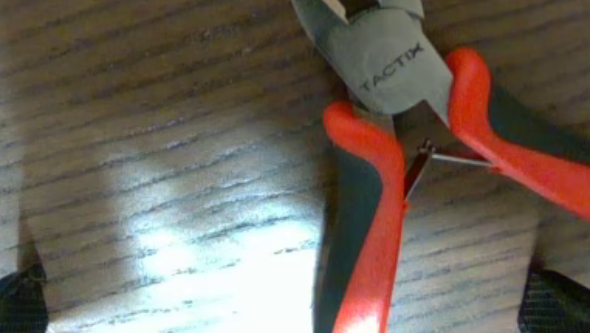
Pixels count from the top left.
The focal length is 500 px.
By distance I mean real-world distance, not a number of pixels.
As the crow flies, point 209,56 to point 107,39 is 1.6 centimeters.
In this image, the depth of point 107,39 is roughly 7.8 centimeters.
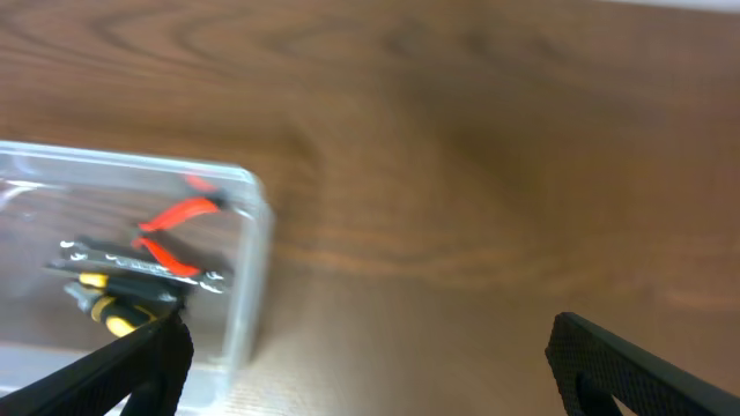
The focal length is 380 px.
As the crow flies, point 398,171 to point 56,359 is 37.5 centimeters.
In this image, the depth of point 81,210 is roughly 37.9 centimeters.
